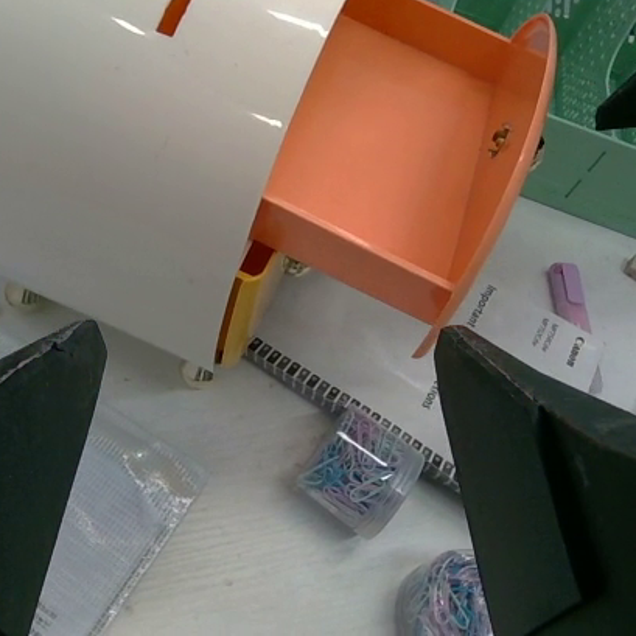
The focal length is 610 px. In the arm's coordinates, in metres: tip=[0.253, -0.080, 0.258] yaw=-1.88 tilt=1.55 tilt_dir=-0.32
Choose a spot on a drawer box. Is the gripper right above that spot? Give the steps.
Drawer box: at (98, 108)
Going straight down, the gripper lands at: (176, 562)
Error right in the picture ≈ -0.061 m
Error up in the picture ≈ 0.108 m
Picture right, in the arm's axes = (cos(yaw), sin(yaw)) = (cos(-1.88), sin(-1.88)) = (-0.304, -0.953)
Picture up, in the arm's axes = (-sin(yaw), cos(yaw)) = (0.953, -0.304)
Move = error right * picture right + error up * picture up = -0.061 * (-0.304, -0.953) + 0.108 * (0.953, -0.304) = (0.121, 0.025) m
Goal = tip + move = (0.253, -0.080) + (0.121, 0.025) = (0.374, -0.055) m
Distance to move = sqrt(0.121^2 + 0.025^2) = 0.124 m
Lined up (within 0.02 m)? 0.124 >= 0.02, so no
